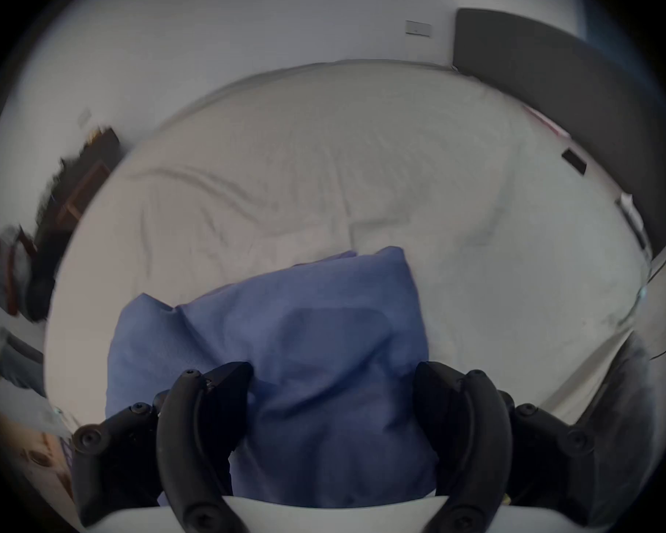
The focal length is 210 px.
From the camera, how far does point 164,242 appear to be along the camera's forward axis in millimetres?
172

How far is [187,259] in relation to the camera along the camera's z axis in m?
0.156

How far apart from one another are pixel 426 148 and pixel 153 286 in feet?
1.056

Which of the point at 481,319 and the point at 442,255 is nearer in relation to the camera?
the point at 481,319

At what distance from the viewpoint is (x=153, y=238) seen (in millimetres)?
179

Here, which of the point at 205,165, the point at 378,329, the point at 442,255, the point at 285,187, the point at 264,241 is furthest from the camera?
the point at 205,165

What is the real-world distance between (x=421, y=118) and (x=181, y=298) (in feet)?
1.232

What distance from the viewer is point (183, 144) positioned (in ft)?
1.009

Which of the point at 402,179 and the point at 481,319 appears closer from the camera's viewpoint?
the point at 481,319

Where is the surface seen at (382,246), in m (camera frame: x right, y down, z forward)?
(0.034, -0.014, 0.140)

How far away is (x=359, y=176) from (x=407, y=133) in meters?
0.118

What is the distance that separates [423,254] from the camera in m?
0.134

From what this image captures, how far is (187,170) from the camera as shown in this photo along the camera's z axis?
0.777 feet

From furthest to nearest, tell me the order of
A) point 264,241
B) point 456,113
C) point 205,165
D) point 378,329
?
point 456,113
point 205,165
point 264,241
point 378,329

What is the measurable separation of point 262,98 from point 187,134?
19.3cm

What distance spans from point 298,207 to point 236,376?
0.436 feet

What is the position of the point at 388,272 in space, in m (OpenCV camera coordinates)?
(0.031, 0.004, 0.113)

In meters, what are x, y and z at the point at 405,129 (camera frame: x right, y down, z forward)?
(0.095, -0.181, 0.226)

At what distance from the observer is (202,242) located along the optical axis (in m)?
0.163

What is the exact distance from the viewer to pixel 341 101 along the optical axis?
296 mm

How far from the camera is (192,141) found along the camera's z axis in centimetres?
29.9

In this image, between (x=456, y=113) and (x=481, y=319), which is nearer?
(x=481, y=319)

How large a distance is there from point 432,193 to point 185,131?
0.554 metres
